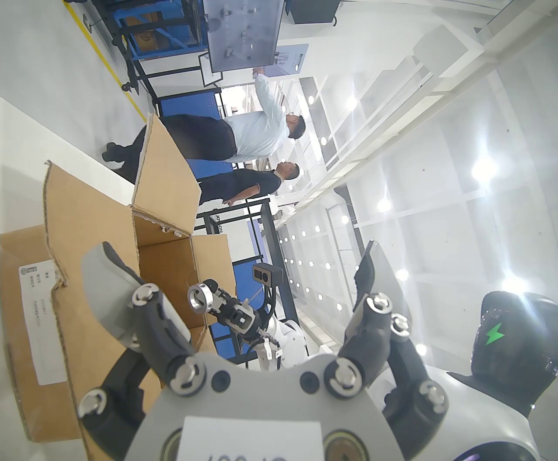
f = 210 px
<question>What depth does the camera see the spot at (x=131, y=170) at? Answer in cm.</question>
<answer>Relative to the camera, the spot at (x=131, y=170) sits at a depth of 144 centimetres.</answer>
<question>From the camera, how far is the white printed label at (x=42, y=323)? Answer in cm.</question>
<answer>The distance between the lens and the white printed label at (x=42, y=323) is 24 centimetres.</answer>
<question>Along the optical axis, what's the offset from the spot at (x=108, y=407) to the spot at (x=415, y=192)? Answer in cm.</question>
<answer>The front-to-back separation from the spot at (x=108, y=407) back to the spot at (x=415, y=192) is 375 centimetres.</answer>
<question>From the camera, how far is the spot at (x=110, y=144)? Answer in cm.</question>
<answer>Along the camera's viewing axis, the spot at (x=110, y=144) is 158 centimetres out.</answer>
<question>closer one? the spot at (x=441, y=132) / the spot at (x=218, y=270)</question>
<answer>From the camera's viewpoint, the closer of the spot at (x=441, y=132) and the spot at (x=218, y=270) is the spot at (x=218, y=270).</answer>
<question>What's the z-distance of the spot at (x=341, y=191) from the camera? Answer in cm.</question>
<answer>The depth at the spot at (x=341, y=191) is 577 centimetres.</answer>
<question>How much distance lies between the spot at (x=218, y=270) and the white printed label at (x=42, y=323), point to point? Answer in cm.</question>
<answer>Measured point to point, the spot at (x=218, y=270) and the white printed label at (x=42, y=323) are 31 centimetres apart.</answer>
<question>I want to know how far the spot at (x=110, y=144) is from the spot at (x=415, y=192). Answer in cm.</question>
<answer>The distance from the spot at (x=110, y=144) to the spot at (x=415, y=192) is 459 centimetres.</answer>
